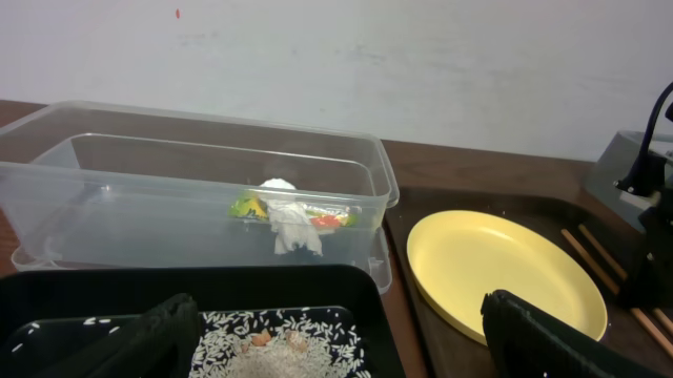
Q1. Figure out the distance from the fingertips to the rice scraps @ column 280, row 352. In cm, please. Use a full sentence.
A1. The Euclidean distance from the gripper fingertips to the rice scraps @ column 280, row 352 is 17.5 cm.

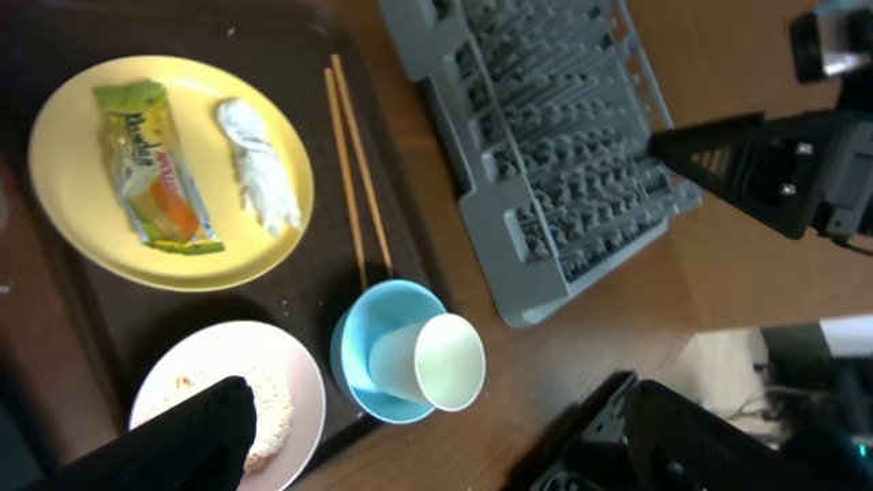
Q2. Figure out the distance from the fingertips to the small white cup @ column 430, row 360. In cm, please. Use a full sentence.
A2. The Euclidean distance from the gripper fingertips to the small white cup @ column 430, row 360 is 28.2 cm.

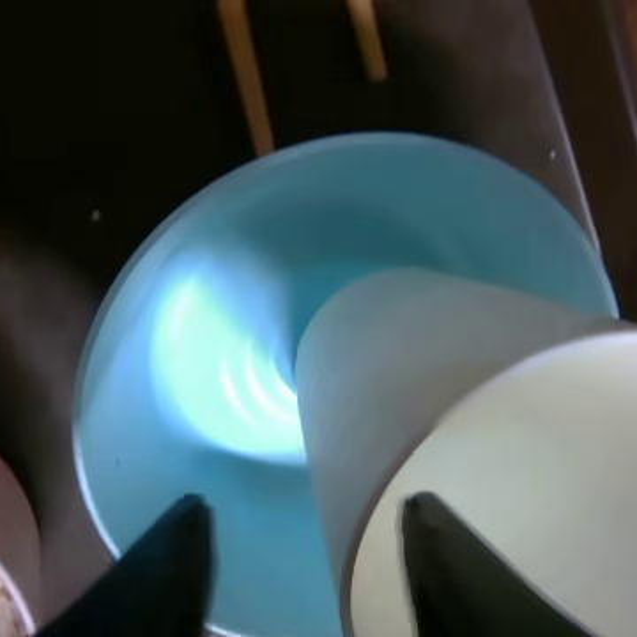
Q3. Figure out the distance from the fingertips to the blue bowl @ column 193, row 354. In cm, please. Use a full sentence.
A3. The Euclidean distance from the gripper fingertips to the blue bowl @ column 193, row 354 is 6.3 cm.

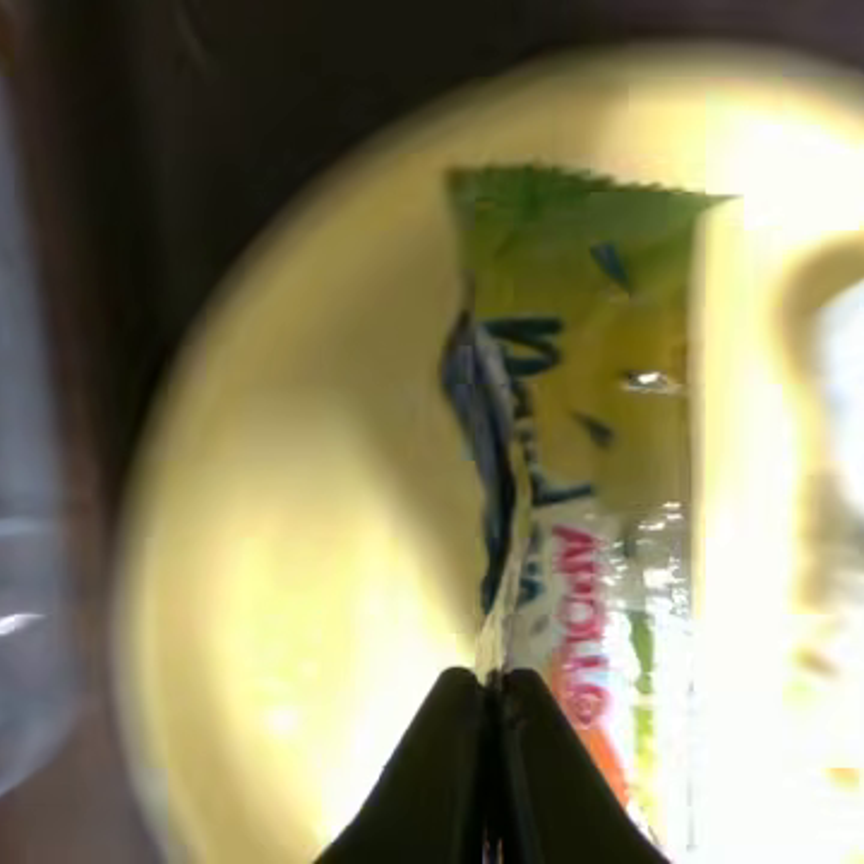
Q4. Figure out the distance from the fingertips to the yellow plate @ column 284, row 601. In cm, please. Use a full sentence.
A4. The Euclidean distance from the gripper fingertips to the yellow plate @ column 284, row 601 is 5.7 cm.

